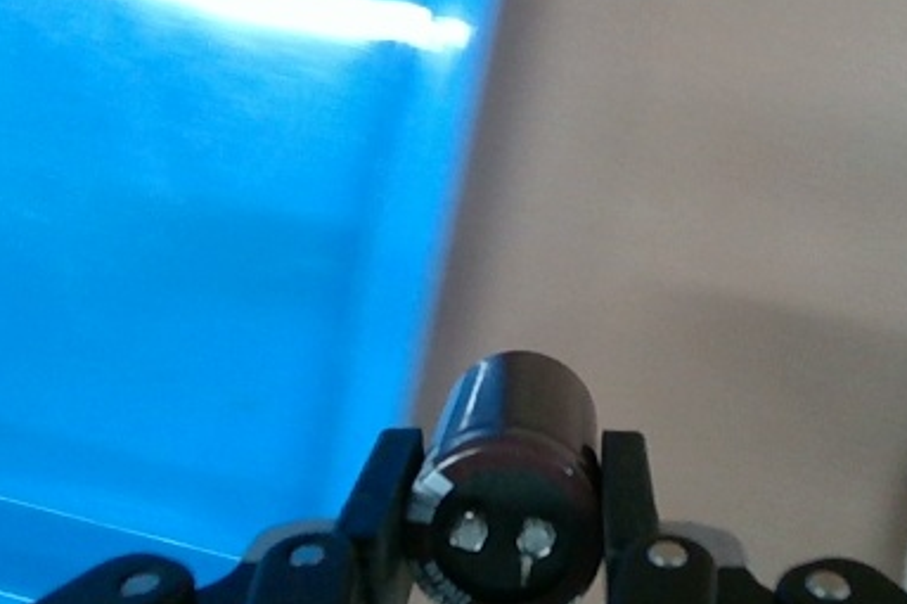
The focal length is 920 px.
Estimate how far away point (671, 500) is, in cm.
30.2
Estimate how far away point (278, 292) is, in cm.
30.1
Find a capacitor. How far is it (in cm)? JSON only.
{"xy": [512, 425], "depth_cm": 14.2}
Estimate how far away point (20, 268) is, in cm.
30.5
